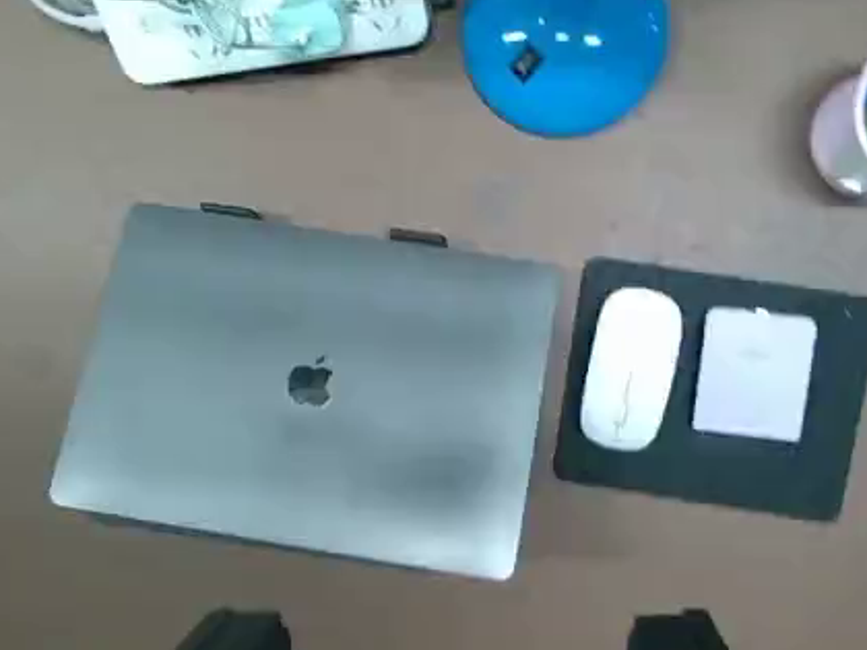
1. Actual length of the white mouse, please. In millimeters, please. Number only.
114
